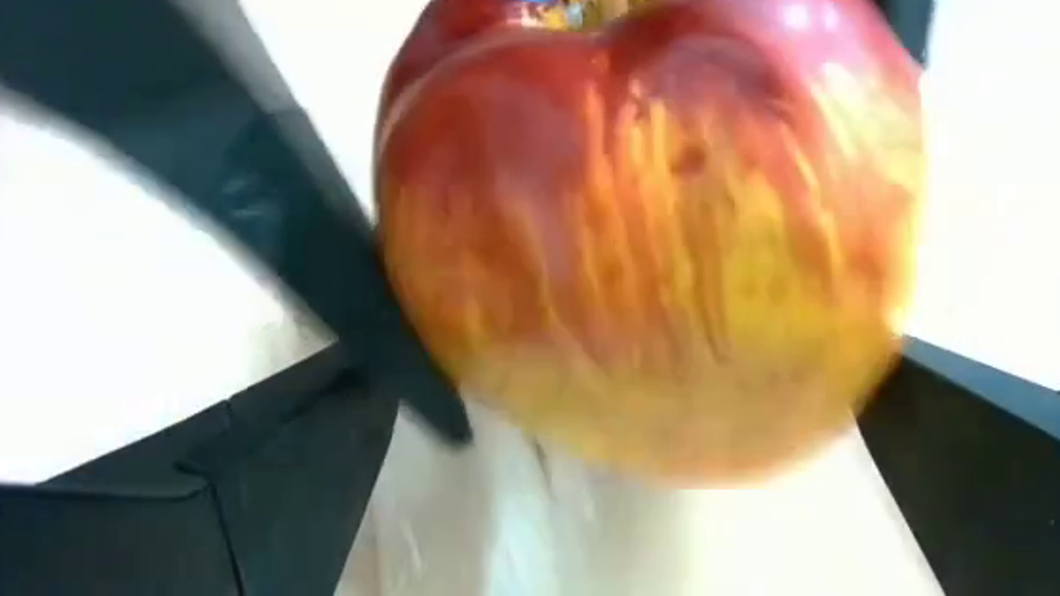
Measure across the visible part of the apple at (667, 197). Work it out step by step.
Actual size ≈ 6.0 cm
Endpoints: (377, 197), (918, 197)
Size in pixels = 918 - 377 = 541 px
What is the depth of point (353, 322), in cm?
7.7
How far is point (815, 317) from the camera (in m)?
0.07
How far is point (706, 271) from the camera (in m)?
0.06
